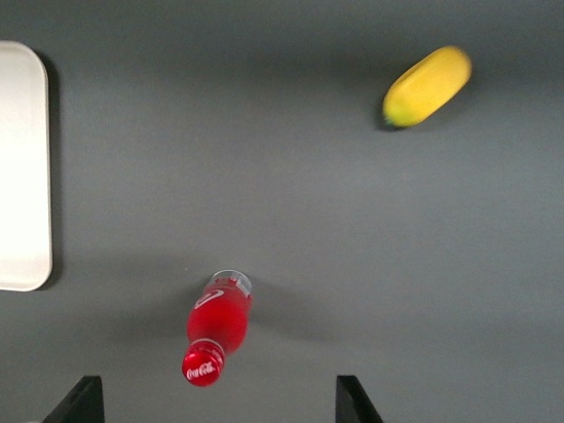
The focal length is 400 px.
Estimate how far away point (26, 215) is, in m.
0.437
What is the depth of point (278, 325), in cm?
44.9
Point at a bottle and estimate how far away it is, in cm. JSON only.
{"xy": [218, 320], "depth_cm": 31.0}
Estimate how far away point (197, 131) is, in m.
0.418
